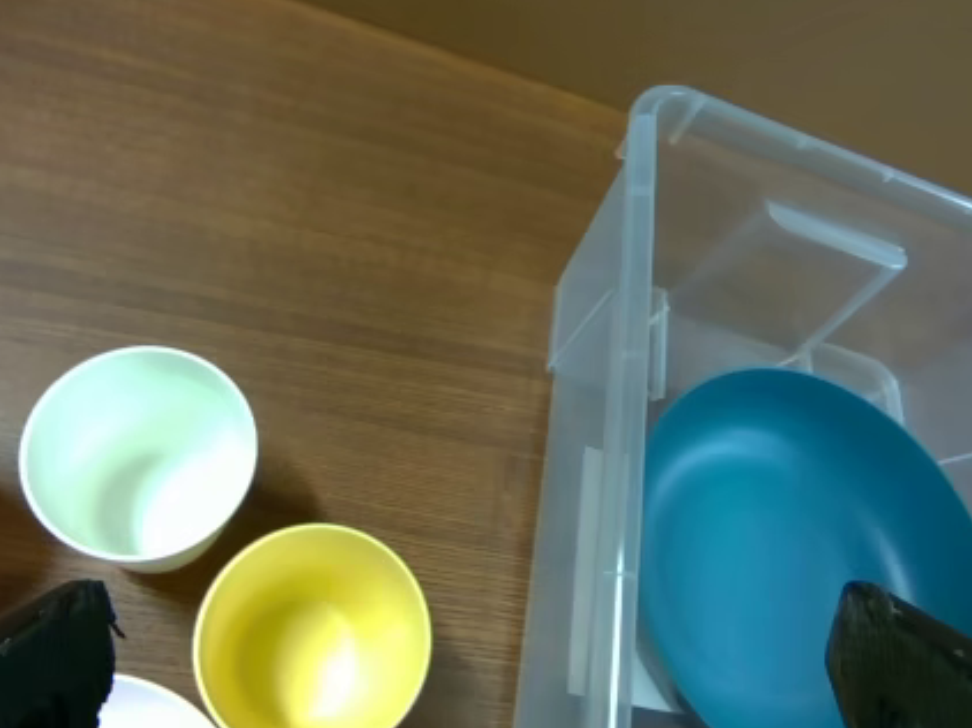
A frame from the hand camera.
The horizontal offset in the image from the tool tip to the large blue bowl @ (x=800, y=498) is 177 millimeters to the right.
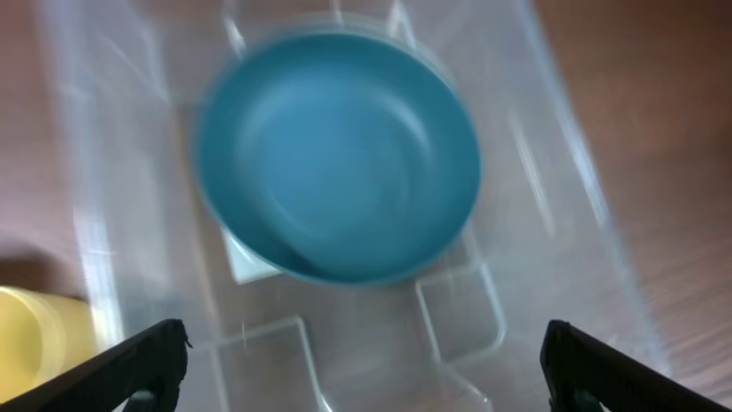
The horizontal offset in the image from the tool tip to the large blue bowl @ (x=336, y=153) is 25 millimeters to the left.
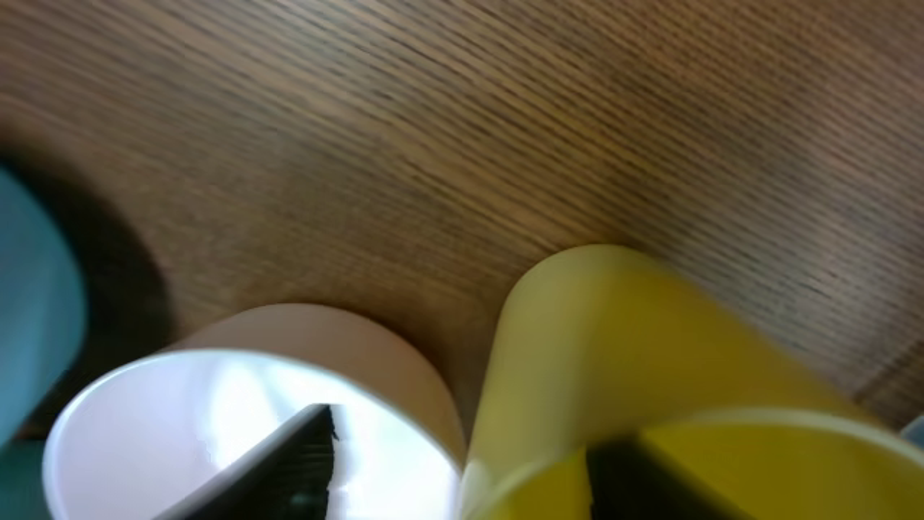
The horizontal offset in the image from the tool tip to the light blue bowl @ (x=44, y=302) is 121 millimeters to the left.
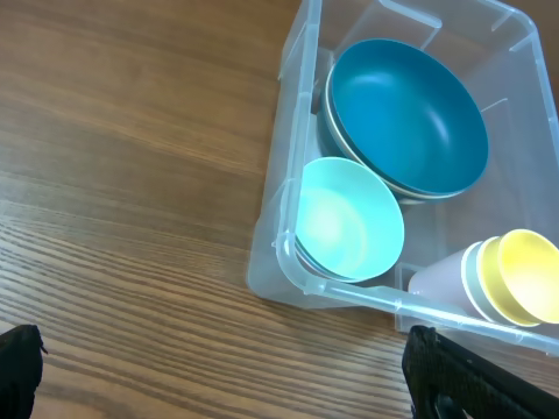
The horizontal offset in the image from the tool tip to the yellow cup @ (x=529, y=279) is 242 millimeters to the right.
